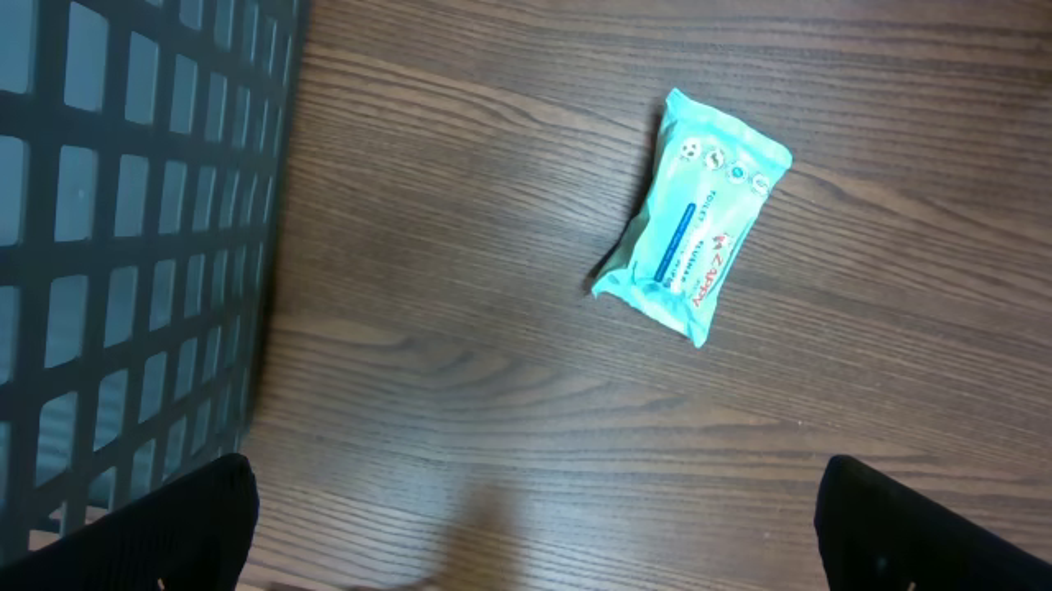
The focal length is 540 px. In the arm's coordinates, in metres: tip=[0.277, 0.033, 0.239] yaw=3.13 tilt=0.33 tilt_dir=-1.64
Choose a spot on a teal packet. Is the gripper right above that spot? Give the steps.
Teal packet: at (720, 164)
Going straight down, the gripper lands at: (519, 300)
Offset right in the picture ≈ 0.113 m
Offset up in the picture ≈ 0.083 m
Picture right, in the arm's axes = (cos(yaw), sin(yaw)) = (cos(3.13), sin(3.13)) = (-1.000, 0.012)
Picture up, in the arm's axes = (-sin(yaw), cos(yaw)) = (-0.012, -1.000)
Move = offset right × picture right + offset up × picture up = 0.113 × (-1.000, 0.012) + 0.083 × (-0.012, -1.000) = (-0.114, -0.082) m
Target = tip + move = (0.277, 0.033) + (-0.114, -0.082) = (0.163, -0.049) m
Length of the move = √((-0.114)² + (-0.082)²) = 0.140 m
Lined up (within 0.02 m)? 0.140 ≥ 0.02, so no
